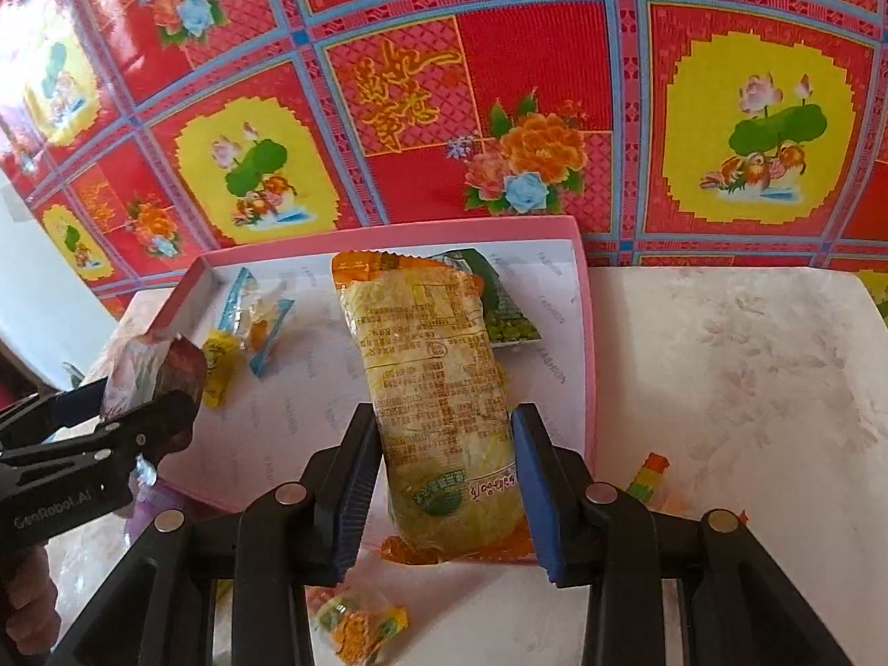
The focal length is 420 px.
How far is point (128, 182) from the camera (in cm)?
24.2
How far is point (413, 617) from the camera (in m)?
0.128
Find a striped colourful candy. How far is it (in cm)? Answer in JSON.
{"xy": [648, 477], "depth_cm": 14.0}
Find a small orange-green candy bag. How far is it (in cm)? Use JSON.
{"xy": [361, 632], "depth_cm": 10.2}
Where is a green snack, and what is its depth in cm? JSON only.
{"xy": [503, 314], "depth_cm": 19.1}
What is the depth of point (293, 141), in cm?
20.9
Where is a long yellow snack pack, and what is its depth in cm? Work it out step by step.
Location: (441, 394)
Endpoints: (375, 411), (502, 380)
Apparent size = √((502 - 375)² + (411 - 380)²) = 131 px
True size ≈ 3.8 cm
Depth = focal length · true size / apparent size = 420 · 3.8 / 131 = 12.2 cm
